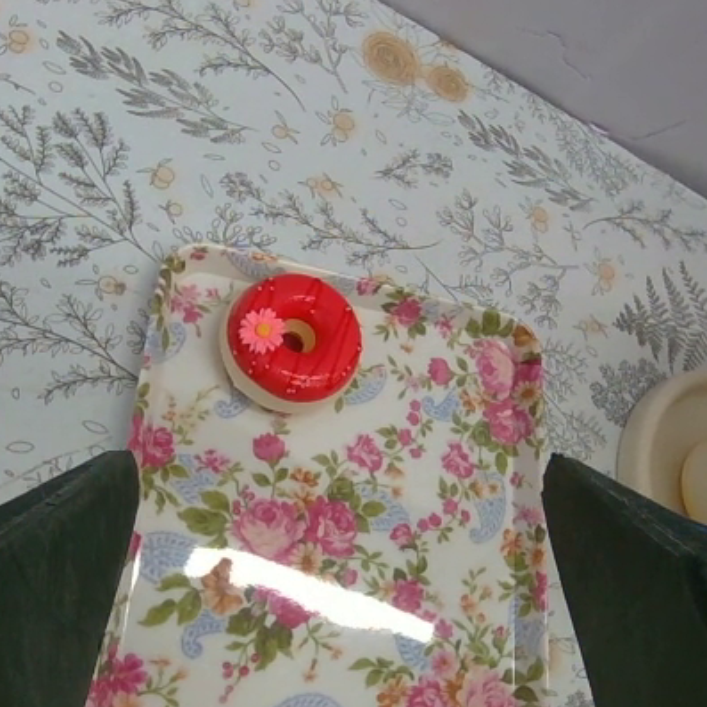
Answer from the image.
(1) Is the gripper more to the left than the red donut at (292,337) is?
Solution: No
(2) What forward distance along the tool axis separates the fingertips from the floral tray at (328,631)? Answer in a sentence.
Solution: In the gripper's forward direction, the gap from the tips to the floral tray at (328,631) measures 4 centimeters.
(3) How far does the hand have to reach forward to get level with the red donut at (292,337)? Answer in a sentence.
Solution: Along where the gripper points, the separation between its tips and the red donut at (292,337) is 15 centimeters.
